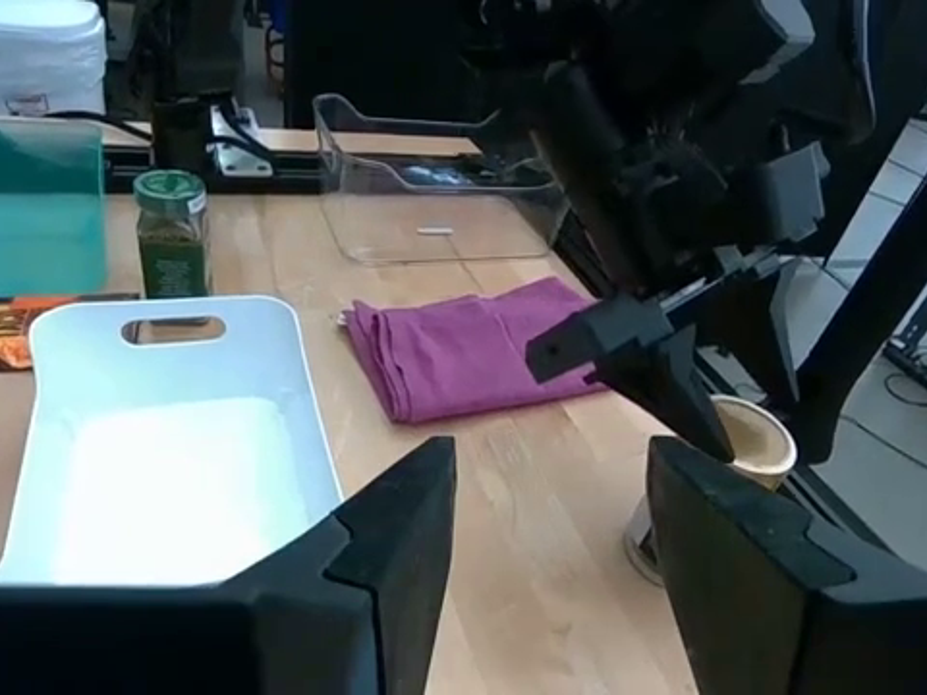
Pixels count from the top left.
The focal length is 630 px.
the green-lidded jar at column 170, row 192 side-to-side offset from the jaws:
8.8 inches to the left.
the green-lidded jar at column 170, row 192 vertical displacement from fingertip boresight, wrist camera:
0.4 inches up.
the green-lidded jar at column 170, row 192 depth estimate:
16.4 inches.
